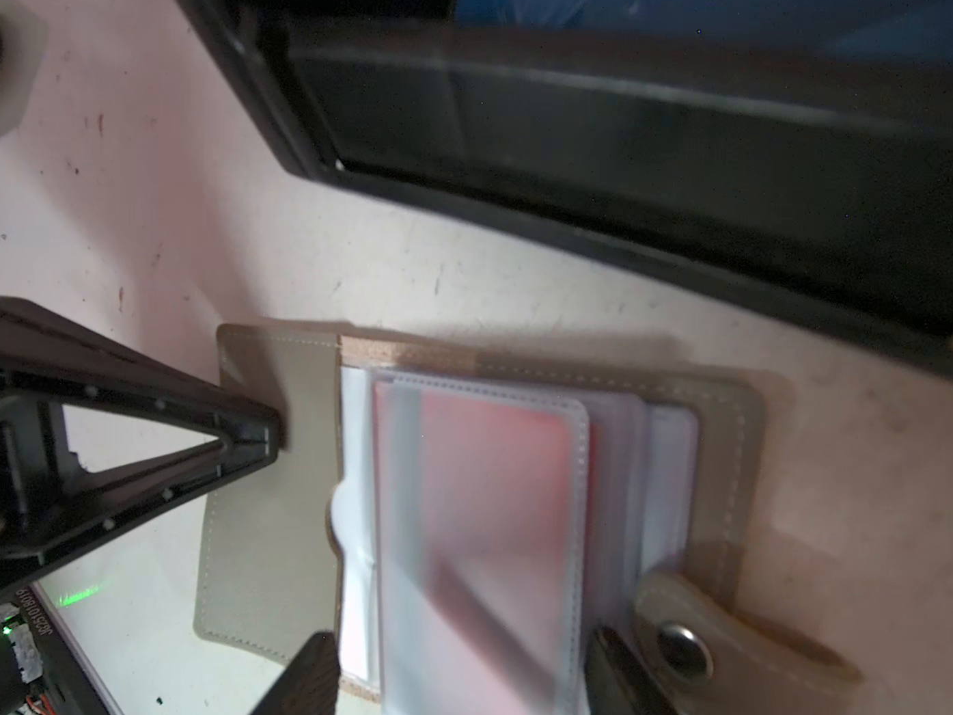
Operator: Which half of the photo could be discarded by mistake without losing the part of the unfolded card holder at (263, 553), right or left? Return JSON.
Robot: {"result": "right"}
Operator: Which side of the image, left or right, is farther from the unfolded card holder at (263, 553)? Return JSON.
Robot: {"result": "right"}
